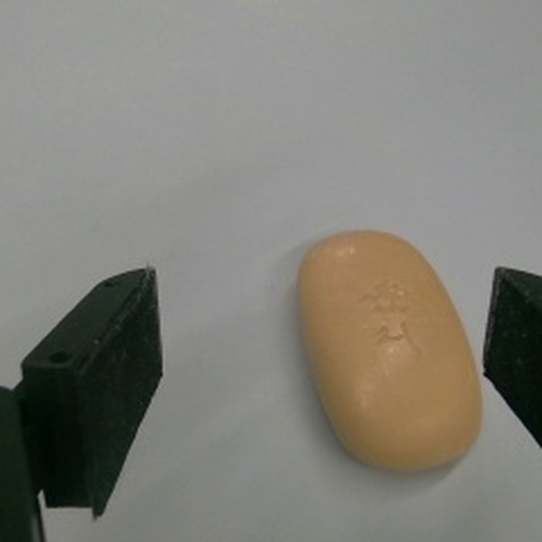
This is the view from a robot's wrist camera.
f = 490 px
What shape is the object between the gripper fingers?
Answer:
A rounded oblong
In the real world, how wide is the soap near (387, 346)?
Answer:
Something like 0.057 m.
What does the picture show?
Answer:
A light orange bar of soap with an embossed mark lies on a plain pale grey surface between two black gripper fingers.
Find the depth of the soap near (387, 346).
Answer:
I'd say 0.164 m.
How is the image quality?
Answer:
The image is somewhat soft and grainy, with dim but fairly even lighting.
